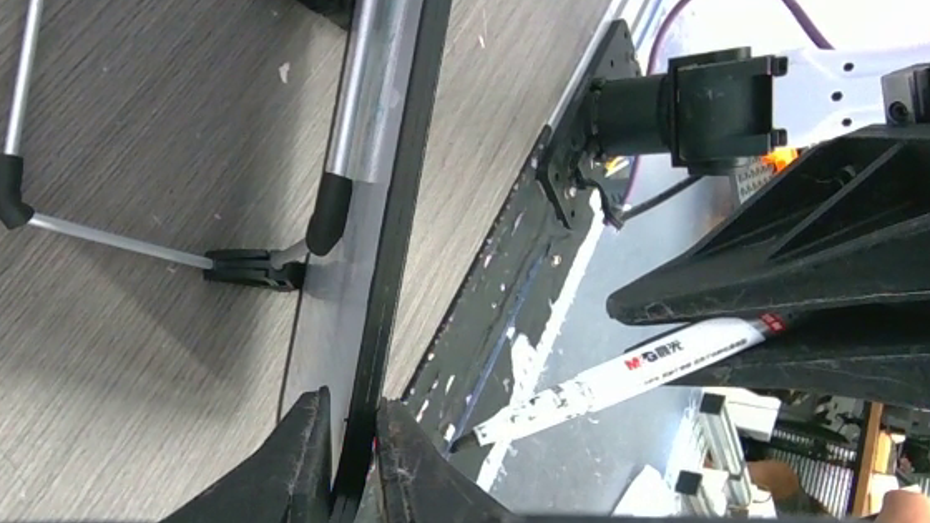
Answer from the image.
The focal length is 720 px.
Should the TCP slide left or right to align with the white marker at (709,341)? Hmm, right.
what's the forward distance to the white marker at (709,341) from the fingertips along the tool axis Looks like 2.5 cm.
